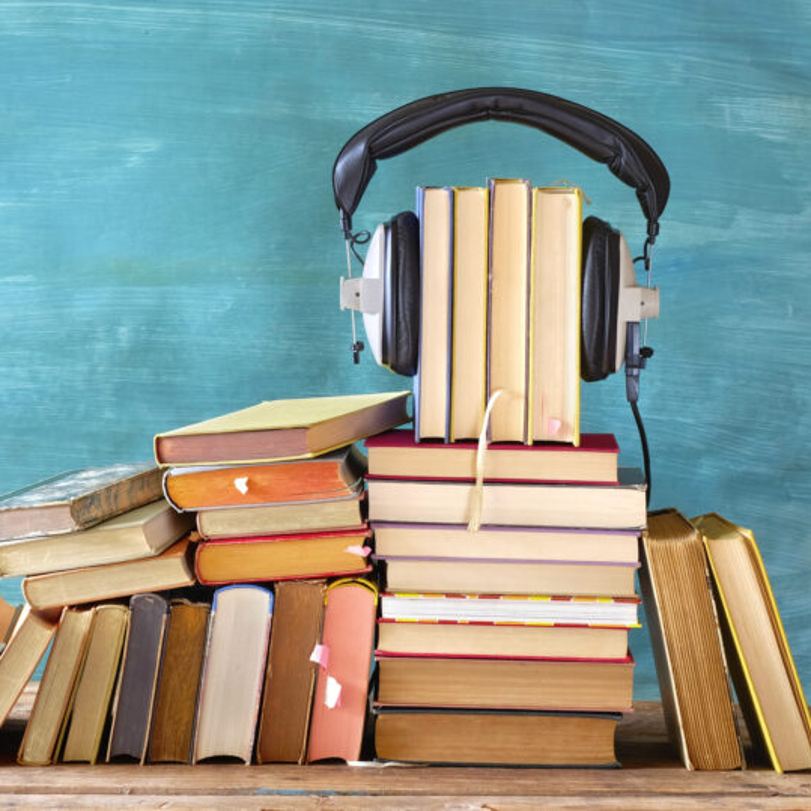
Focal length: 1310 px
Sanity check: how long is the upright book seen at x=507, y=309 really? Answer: Approx. 18.6 cm
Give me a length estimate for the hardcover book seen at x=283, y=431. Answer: Approx. 18.0 cm
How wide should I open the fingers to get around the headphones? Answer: Approx. 23.0 cm
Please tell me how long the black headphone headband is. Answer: Approx. 23.0 cm
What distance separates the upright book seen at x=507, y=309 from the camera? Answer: Approx. 94.3 cm
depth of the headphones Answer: Approx. 93.5 cm
